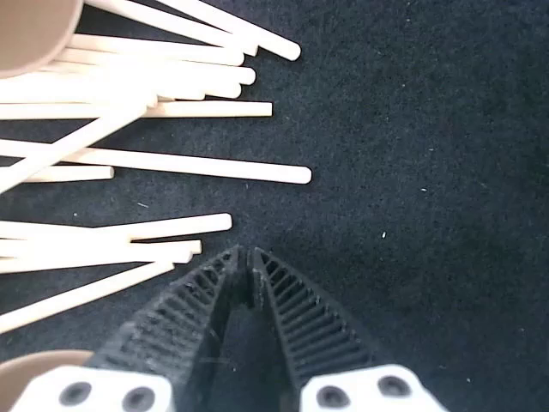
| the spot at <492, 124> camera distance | 0.147 m. |
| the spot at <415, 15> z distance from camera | 0.144 m. |
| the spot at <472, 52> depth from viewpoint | 0.144 m. |
